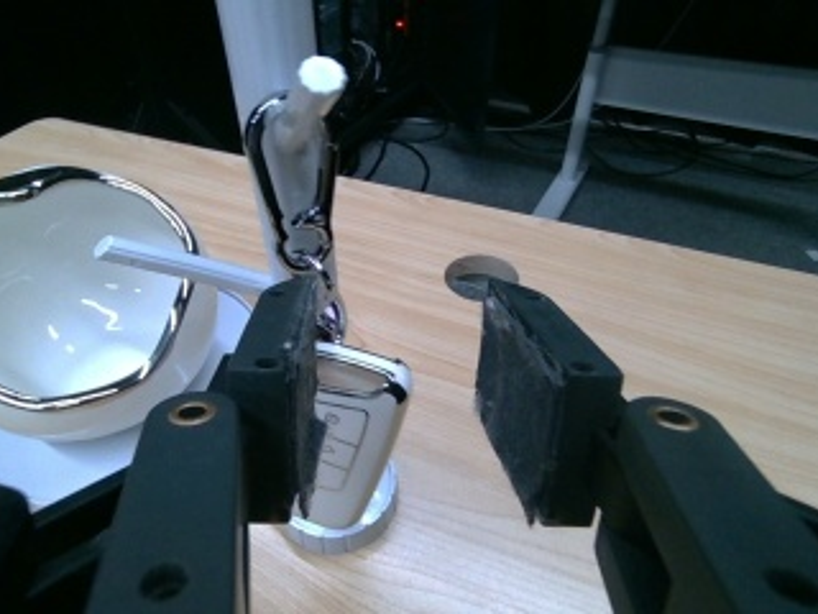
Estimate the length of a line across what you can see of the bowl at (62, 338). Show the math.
Physical span: about 12.3 cm
Opposite edges: (19, 176), (105, 433)
Span in pixels = sqrt((105 - 19)^2 + (433 - 176)^2) = 271 px
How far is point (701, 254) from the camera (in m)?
0.381
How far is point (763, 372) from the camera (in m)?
0.304
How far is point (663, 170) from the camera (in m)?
1.686
